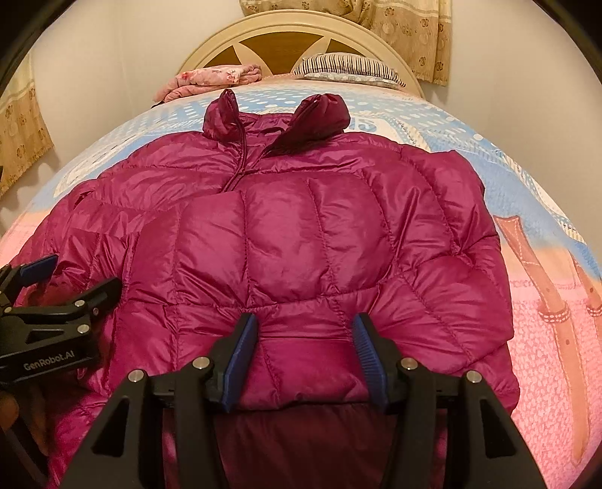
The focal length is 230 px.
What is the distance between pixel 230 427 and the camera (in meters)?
0.078

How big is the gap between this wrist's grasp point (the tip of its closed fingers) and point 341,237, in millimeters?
53

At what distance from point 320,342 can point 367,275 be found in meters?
0.045

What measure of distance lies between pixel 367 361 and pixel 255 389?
0.162 feet

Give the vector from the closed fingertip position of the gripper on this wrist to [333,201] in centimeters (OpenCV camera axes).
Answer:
(1.8, -7.4, 1.7)

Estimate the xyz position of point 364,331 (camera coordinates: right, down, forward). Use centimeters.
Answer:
(2.6, 3.2, 9.6)

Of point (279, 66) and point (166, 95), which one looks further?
point (279, 66)

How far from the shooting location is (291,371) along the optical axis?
0.095 meters

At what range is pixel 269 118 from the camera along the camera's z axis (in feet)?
0.966

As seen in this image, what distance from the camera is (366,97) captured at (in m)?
0.601

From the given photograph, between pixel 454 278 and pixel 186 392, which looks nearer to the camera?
pixel 186 392

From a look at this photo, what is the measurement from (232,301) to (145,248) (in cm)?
7.6

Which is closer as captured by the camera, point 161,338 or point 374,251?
point 161,338

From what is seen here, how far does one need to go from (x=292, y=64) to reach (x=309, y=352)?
1706mm

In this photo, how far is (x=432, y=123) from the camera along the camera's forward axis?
0.451 meters

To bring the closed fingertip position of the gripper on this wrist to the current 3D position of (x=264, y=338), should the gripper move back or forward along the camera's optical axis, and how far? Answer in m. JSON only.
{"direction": "back", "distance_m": 0.020}

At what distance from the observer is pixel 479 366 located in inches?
3.27

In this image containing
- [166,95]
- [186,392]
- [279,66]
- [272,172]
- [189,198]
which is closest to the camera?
[186,392]

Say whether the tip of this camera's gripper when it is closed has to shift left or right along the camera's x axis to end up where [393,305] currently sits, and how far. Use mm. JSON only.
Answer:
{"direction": "right", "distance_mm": 46}

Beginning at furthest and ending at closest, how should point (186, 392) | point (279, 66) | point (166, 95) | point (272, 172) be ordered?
point (279, 66) → point (166, 95) → point (272, 172) → point (186, 392)

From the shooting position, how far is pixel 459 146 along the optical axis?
33.8cm

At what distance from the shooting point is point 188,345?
0.100 m

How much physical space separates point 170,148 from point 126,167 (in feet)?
0.204

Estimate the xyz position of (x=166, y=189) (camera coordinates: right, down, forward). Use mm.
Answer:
(-125, -62, 176)

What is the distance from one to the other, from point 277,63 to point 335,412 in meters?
1.756

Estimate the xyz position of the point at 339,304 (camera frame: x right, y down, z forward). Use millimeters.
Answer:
(19, 24, 118)

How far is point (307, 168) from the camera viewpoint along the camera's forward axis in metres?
0.199
